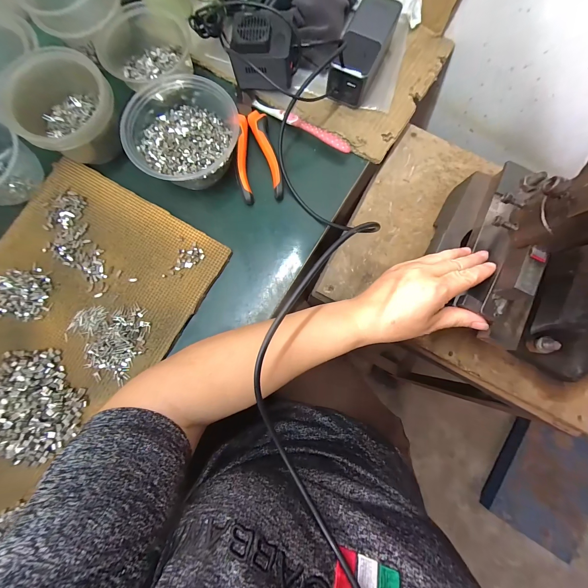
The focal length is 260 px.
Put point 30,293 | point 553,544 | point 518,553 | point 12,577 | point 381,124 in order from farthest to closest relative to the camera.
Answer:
1. point 518,553
2. point 553,544
3. point 381,124
4. point 30,293
5. point 12,577

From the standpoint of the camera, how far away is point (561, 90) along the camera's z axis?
1.255 feet

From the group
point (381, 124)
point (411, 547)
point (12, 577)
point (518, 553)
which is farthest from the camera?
point (518, 553)

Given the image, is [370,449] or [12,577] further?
[370,449]

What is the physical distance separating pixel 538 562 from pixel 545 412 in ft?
3.689

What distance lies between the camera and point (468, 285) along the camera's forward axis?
258 mm

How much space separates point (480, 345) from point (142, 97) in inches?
21.92

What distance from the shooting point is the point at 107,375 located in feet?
1.041

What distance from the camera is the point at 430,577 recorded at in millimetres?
172

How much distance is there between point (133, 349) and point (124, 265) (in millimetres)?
108

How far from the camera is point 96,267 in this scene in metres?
0.331

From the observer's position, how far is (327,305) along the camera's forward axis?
28.0 centimetres

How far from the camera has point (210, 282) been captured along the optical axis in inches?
13.27

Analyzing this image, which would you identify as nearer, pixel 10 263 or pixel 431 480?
pixel 10 263

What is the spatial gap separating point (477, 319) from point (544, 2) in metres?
0.400

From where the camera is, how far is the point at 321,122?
0.370 meters

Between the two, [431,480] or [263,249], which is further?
[431,480]

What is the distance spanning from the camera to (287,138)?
0.374 m

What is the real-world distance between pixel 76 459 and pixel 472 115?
0.708 m

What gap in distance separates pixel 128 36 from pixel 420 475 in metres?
1.398

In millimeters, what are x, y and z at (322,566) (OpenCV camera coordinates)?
(19, 180, 175)

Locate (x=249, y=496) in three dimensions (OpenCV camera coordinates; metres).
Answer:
(-0.033, 0.153, 0.199)

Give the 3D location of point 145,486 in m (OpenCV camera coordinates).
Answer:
(-0.101, 0.131, 0.180)
